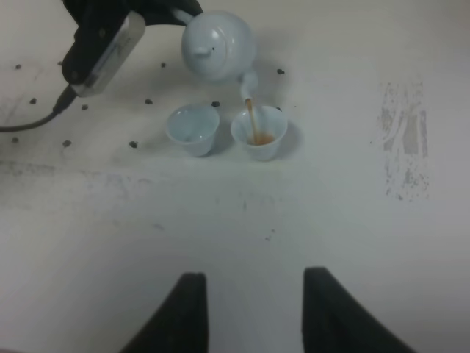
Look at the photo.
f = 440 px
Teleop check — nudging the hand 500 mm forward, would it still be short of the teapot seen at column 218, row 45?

no

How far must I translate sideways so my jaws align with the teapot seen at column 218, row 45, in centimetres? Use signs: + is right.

-1.7

